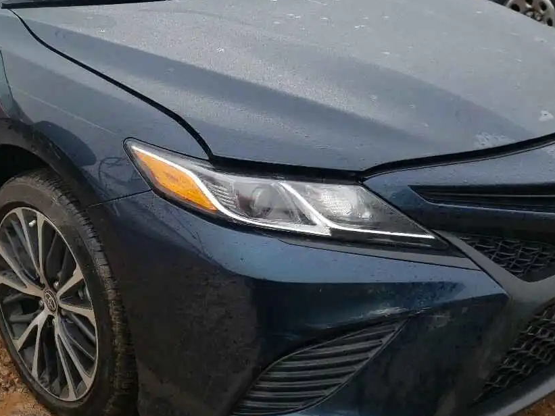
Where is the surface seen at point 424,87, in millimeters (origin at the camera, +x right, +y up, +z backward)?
(341, 283, -1878)

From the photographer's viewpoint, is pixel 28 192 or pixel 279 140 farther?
pixel 28 192

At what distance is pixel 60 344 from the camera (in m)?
2.09

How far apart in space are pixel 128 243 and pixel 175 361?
10.9 inches

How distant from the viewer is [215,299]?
5.36 feet

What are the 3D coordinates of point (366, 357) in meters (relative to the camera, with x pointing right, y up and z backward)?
(0.18, -0.30, -1.65)

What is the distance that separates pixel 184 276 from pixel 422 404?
1.82 feet

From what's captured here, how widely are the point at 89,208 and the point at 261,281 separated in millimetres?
491

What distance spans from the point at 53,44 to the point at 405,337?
113cm

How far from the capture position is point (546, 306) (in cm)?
174

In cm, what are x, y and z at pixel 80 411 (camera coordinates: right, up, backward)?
(-52, -53, -209)

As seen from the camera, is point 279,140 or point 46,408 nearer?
point 279,140

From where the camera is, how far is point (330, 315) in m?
1.60

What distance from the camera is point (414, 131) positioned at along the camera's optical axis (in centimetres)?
172

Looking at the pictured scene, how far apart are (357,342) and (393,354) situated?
0.07 metres

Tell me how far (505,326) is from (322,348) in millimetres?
377

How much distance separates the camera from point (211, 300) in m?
1.64

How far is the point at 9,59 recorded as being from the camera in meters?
2.02

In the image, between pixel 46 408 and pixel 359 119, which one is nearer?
pixel 359 119

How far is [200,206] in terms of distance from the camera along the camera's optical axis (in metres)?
1.64

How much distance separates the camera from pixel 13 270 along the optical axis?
2185 mm
